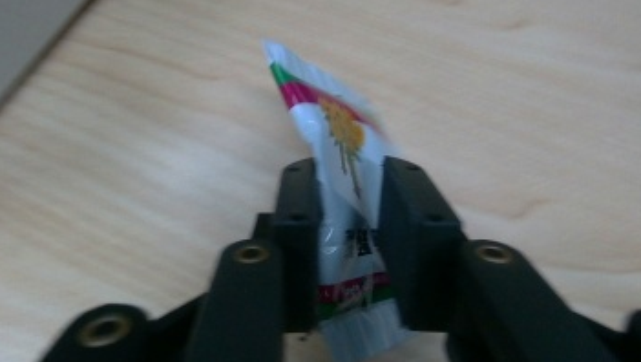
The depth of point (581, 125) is 17 centimetres.
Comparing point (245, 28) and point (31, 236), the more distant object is point (245, 28).
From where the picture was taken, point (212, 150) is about 14 centimetres away.
